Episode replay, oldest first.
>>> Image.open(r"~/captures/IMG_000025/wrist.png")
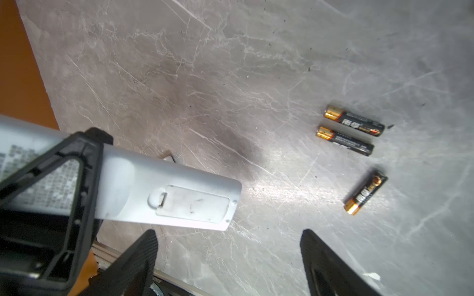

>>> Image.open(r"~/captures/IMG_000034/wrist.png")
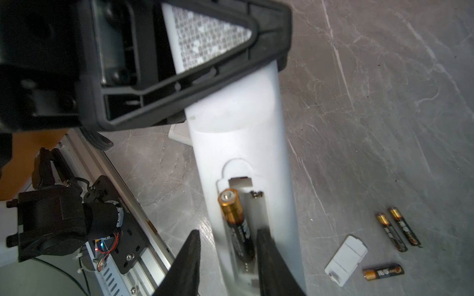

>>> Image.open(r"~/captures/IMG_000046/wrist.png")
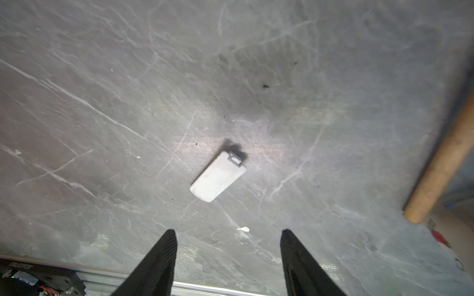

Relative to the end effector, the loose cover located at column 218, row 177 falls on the left.
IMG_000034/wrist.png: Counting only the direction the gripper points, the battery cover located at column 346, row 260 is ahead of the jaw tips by 72 millimetres.
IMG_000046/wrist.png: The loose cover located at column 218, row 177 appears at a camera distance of 144 millimetres.
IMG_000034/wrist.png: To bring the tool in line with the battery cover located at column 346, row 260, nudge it right.
